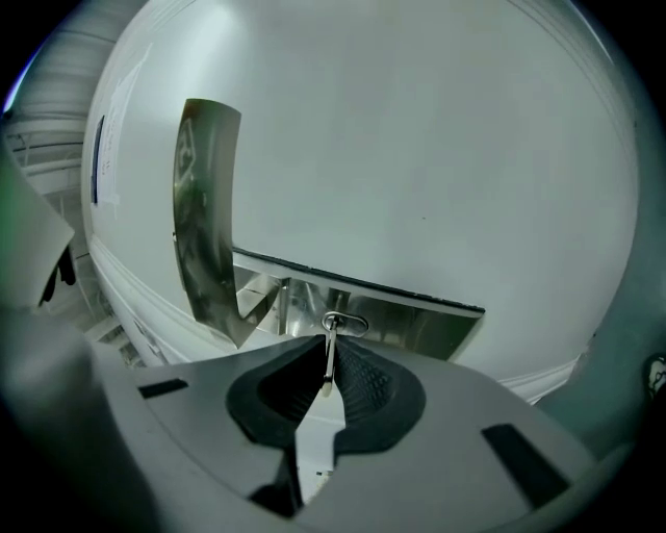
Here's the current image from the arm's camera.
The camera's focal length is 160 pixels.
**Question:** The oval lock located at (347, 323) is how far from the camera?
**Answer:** The estimated depth of the oval lock located at (347, 323) from the camera is 13.1 centimetres.

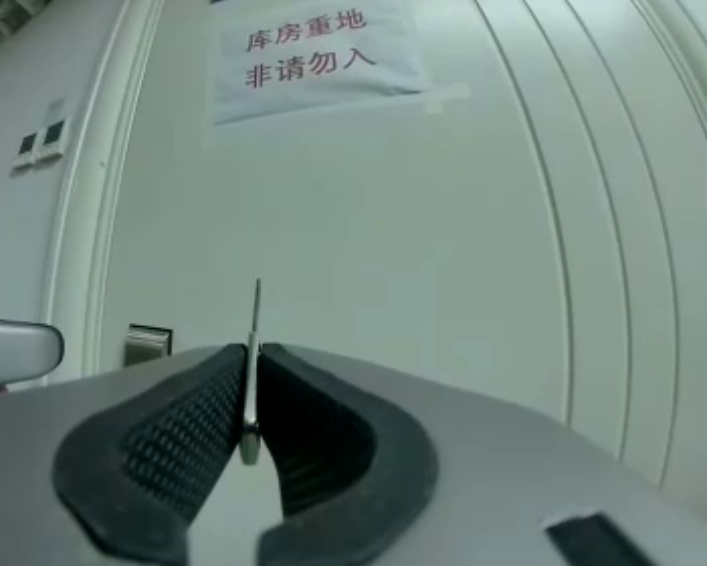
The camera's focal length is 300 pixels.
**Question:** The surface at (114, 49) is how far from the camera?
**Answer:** The estimated depth of the surface at (114, 49) from the camera is 34.8 centimetres.

